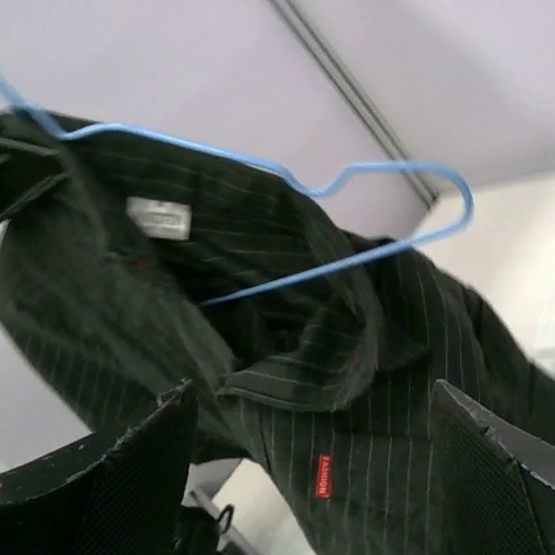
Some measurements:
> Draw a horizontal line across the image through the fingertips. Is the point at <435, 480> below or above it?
below
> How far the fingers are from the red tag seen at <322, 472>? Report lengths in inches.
6.4
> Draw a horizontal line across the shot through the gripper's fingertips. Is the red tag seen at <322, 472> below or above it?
below
